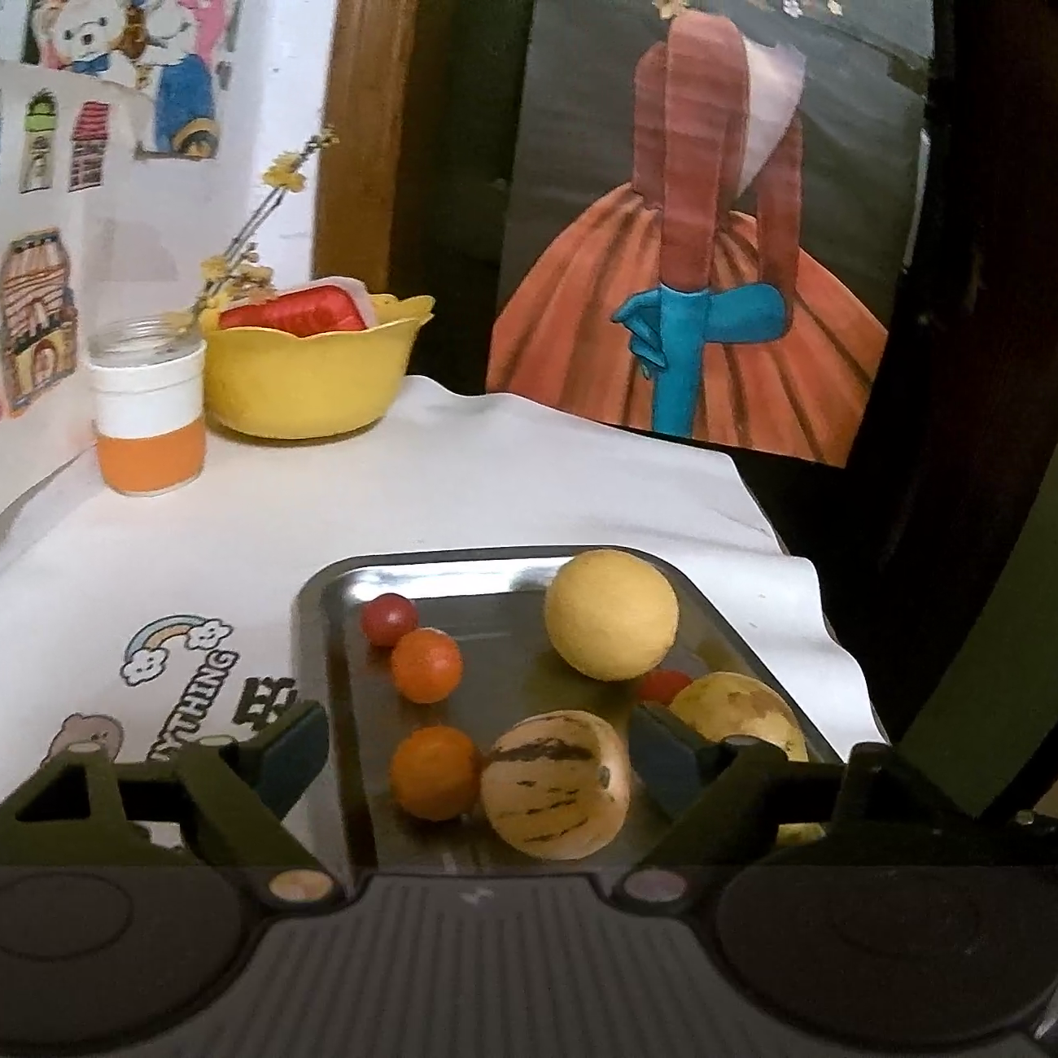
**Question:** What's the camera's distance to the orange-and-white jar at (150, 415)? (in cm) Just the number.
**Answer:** 33.2

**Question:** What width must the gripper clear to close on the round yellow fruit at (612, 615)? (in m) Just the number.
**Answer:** 0.059

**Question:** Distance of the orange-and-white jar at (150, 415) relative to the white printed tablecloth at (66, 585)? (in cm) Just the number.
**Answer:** 12.2

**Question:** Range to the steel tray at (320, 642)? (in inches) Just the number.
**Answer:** 9.8

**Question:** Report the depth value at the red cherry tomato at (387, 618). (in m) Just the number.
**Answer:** 0.263

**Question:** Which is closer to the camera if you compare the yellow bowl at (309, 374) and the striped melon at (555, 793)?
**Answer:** striped melon

